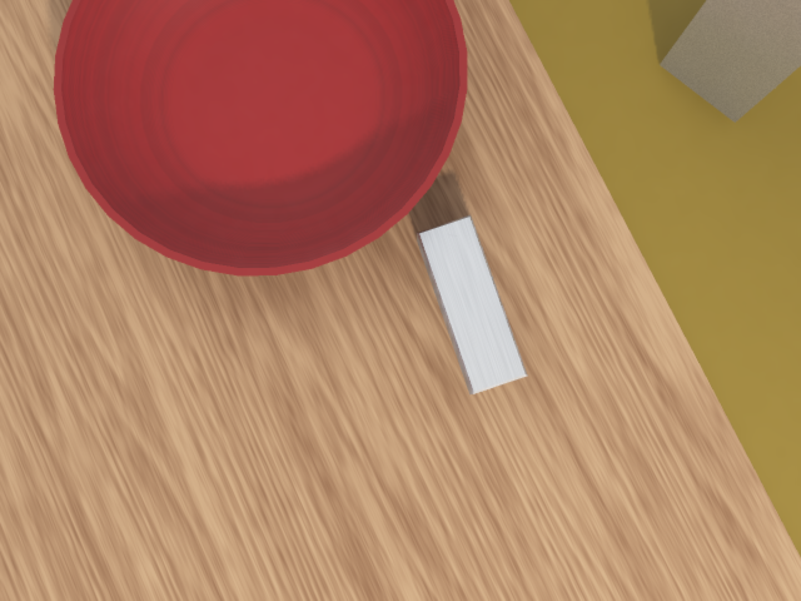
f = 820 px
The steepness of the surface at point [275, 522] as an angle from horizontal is 0°.
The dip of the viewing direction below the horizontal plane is 83°.
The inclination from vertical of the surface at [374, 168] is 57°.
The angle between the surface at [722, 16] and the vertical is 0°.
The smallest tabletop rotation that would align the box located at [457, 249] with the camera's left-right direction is 71°.
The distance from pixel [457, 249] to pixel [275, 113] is 4 inches.
